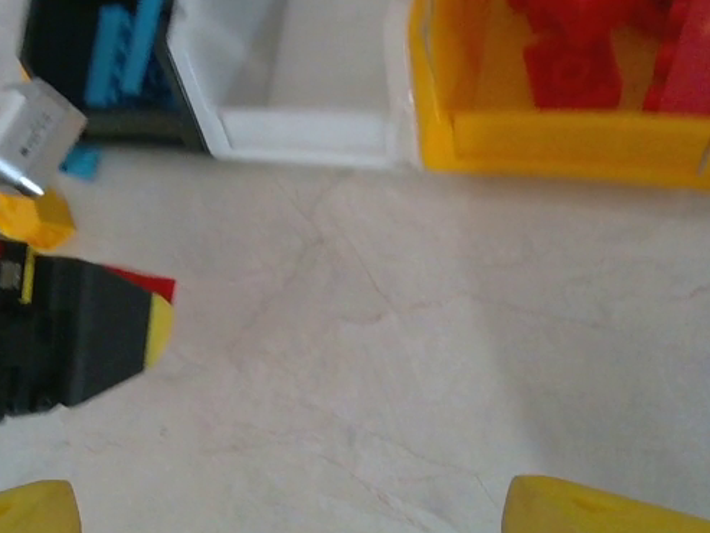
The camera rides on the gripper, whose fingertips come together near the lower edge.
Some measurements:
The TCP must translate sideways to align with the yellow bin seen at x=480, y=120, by 3.2 inches right.
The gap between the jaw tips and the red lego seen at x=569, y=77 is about 8.9 inches.
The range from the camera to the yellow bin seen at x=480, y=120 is 9.1 inches.
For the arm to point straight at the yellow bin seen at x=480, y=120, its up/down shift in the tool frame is 1.4 inches up.
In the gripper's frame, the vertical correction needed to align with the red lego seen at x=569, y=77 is 2.0 inches up.
